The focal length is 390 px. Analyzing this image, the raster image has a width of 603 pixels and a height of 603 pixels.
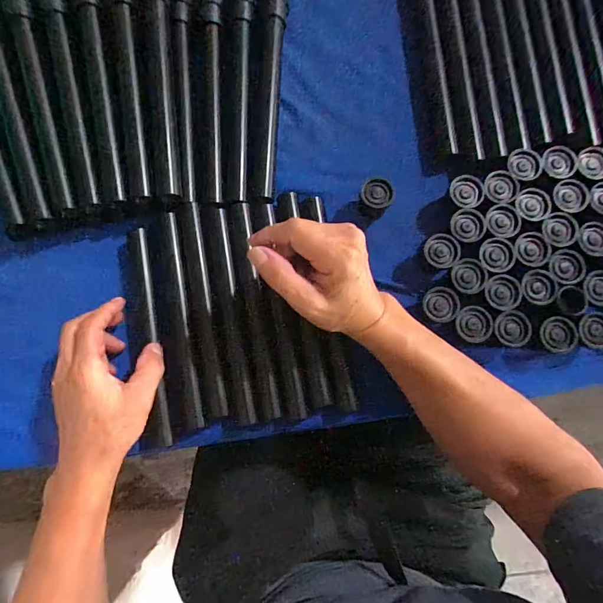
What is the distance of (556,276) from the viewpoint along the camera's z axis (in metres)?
0.37

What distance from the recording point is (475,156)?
40.4 cm

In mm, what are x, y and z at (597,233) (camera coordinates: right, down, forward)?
(288, -66, 376)

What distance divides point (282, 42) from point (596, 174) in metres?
0.35

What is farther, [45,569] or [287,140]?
[287,140]

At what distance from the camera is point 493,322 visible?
36.5 centimetres

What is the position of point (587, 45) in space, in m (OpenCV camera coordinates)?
(0.316, -0.283, 0.426)

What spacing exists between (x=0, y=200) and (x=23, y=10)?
197 millimetres

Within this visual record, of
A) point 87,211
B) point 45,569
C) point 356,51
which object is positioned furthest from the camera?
point 356,51

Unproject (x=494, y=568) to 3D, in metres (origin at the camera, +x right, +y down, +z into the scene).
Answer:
(0.216, 0.299, 0.433)

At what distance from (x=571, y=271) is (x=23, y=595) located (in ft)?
1.75

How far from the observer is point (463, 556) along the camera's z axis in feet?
1.41

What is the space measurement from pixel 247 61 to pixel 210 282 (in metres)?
0.25

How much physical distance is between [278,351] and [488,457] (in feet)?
0.69

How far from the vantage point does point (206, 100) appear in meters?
0.42

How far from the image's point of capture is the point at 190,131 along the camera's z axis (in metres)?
0.42

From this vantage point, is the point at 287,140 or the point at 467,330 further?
the point at 287,140

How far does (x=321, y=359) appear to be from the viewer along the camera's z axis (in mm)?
382

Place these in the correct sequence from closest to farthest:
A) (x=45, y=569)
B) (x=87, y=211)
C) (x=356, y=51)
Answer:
1. (x=45, y=569)
2. (x=87, y=211)
3. (x=356, y=51)

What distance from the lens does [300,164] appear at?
16.55 inches

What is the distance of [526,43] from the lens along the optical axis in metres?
0.42

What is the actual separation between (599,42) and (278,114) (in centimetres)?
36.4

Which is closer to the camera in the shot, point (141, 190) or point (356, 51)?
point (141, 190)
